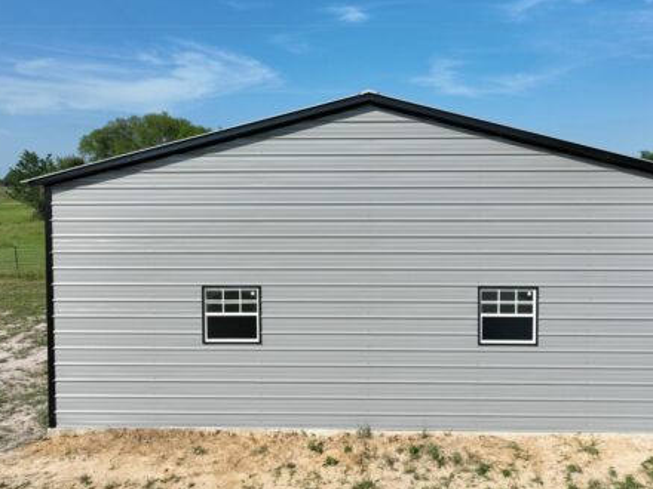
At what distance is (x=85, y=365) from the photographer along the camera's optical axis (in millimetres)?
9255

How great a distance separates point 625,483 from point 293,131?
6.95 metres

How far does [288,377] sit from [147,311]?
8.32ft

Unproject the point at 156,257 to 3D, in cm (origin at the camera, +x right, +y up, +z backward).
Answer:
(-275, -19, -901)

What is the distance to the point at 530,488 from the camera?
23.4ft

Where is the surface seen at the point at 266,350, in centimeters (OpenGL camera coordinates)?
(-96, -170, -892)

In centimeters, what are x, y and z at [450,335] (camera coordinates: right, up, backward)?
(199, -145, -861)

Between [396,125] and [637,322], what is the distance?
16.2 feet

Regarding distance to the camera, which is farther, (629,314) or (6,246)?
(6,246)

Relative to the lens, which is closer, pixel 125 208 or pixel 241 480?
pixel 241 480

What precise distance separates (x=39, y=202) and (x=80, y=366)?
142 ft

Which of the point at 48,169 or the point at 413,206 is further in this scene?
the point at 48,169

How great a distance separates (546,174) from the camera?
27.1 ft

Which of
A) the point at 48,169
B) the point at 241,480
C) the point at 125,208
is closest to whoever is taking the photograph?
the point at 241,480

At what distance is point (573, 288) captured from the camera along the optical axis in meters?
8.34

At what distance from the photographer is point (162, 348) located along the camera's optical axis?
29.9 feet

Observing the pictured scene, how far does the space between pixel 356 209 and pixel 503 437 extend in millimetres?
4292

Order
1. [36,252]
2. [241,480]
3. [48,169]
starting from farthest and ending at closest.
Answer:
[48,169] → [36,252] → [241,480]

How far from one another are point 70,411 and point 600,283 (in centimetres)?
881

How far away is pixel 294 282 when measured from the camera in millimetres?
8821

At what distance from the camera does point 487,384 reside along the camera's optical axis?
28.1 feet

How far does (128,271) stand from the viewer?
357 inches

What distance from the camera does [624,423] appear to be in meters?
8.40
